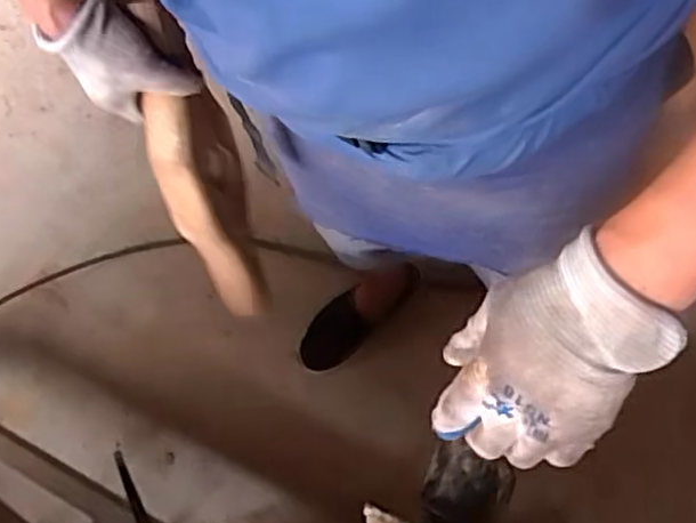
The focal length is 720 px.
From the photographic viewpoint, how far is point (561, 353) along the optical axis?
0.412 m

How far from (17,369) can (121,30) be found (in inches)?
42.82

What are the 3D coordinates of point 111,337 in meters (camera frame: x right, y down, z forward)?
(-0.449, 0.134, 1.484)

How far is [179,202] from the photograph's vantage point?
740 mm

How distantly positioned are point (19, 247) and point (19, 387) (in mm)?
278

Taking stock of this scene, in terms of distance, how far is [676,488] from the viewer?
1.194 m

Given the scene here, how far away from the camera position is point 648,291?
387mm

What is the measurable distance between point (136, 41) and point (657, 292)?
465mm

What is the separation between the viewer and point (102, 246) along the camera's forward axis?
1.533m

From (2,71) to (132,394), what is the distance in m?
0.856

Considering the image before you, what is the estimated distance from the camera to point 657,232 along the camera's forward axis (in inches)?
14.77

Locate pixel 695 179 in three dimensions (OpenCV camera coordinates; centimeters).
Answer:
(18.1, -4.2, 35.7)

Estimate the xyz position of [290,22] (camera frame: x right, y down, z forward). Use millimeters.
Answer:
(-25, -105, 305)

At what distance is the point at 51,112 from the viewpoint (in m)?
1.662

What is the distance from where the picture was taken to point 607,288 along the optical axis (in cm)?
39.1

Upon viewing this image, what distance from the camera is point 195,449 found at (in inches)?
54.91

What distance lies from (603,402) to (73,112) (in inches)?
59.26

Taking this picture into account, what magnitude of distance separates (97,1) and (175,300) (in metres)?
0.923
